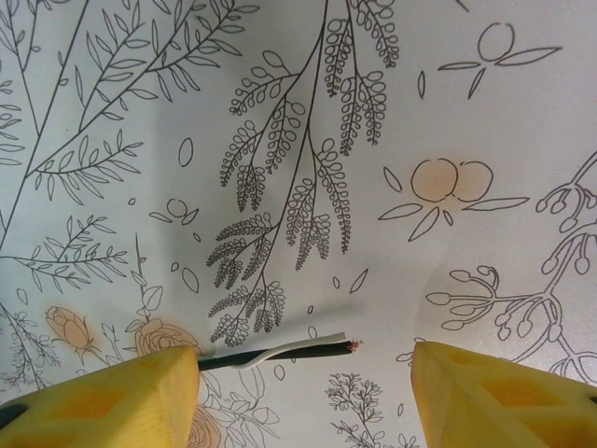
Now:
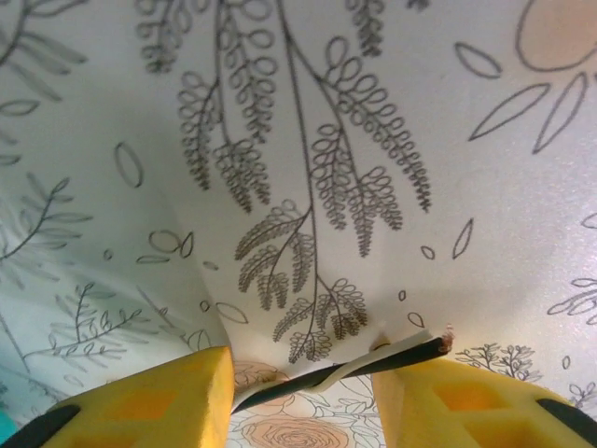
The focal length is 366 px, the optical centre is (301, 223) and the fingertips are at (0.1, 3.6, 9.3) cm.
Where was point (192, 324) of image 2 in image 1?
[156, 278]
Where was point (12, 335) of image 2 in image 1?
[6, 234]
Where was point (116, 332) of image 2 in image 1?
[93, 264]
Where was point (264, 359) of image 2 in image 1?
[193, 330]
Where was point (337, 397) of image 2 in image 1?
[230, 389]
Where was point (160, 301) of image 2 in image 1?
[145, 251]
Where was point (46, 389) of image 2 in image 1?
out of view
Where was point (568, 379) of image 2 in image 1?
[399, 427]
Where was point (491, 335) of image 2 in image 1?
[357, 366]
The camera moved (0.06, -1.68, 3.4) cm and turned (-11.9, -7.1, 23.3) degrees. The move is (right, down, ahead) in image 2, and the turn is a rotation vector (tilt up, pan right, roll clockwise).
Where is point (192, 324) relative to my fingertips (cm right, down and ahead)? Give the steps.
In image 1: (156, 278)
Lens distortion: small
Without the rotation = (156, 278) rotated by (11.9, 7.1, -23.3) degrees = (224, 244)
Shift in y = 244 − 324 = -80 px
Pixels from centre = 244 − 223 = 21 px
Depth = (focal length × move down − pixels from centre × move ahead) / shift = (366 × (-1.68) − 21 × 3.4) / (-80) = (-614.88 − 71.4) / (-80) = -686.28 / (-80) = 8.6 cm
Right of the camera = (x − centre x) × depth / focal length = (192 − 301) × 8.6 / 366 = -2.6 cm
Down from the camera = (y − centre y) × depth / focal length = (324 − 223) × 8.6 / 366 = 2.4 cm
Offset = (right, down, depth) − fingertips = (-2.6, 2.4, 8.6) − (0.1, 3.6, 9.3) = (-2.7, -1.2, -0.7) cm
Is that point where the fingertips would close? maybe
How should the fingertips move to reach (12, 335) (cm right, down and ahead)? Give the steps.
In image 1: (6, 234)
Lens distortion: small
Without the rotation = (6, 234) rotated by (11.9, 7.1, -23.3) degrees = (88, 259)
Shift in x = 88 − 12 = 76 px
Pixels from centre = 88 − 301 = -213 px
Depth = (focal length × move right − pixels from centre × move ahead) / shift = (366 × 0.06 − (-213) × 3.4) / 76 = (21.96 − (-724.2)) / 76 = 746.16 / 76 = 9.8 cm
Right of the camera = (x − centre x) × depth / focal length = (12 − 301) × 9.8 / 366 = -7.7 cm
Down from the camera = (y − centre y) × depth / focal length = (335 − 223) × 9.8 / 366 = 3.0 cm
Offset = (right, down, depth) − fingertips = (-7.7, 3.0, 9.8) − (0.1, 3.6, 9.3) = (-7.8, -0.6, 0.5) cm
Is that point where the fingertips would close? no
